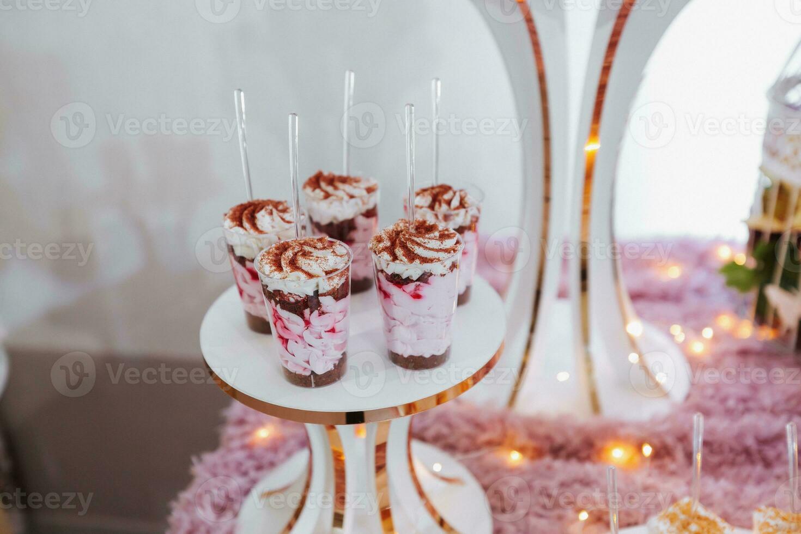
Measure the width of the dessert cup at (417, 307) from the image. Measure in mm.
Approx. 45 millimeters.

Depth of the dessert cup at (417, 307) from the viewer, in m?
Approx. 0.517 meters.

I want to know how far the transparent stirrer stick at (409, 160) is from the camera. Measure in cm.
Approx. 52.1 centimeters.

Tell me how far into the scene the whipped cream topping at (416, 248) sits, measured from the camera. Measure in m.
Approx. 0.512 meters.

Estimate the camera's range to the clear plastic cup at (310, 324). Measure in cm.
Approx. 50.4 centimeters.

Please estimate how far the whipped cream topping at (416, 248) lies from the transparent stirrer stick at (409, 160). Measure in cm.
Approx. 5.3 centimeters.

